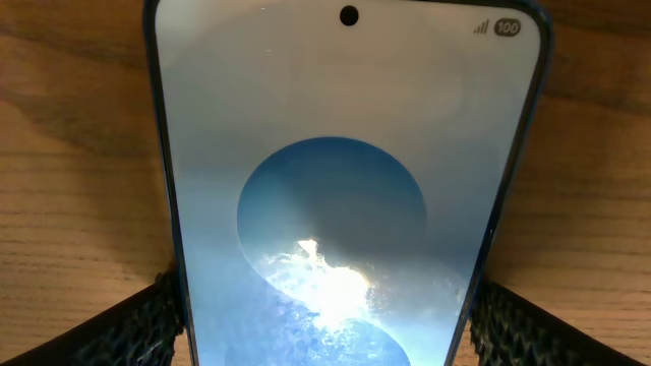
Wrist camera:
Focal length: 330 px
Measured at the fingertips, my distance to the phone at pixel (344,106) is 5.8 centimetres.
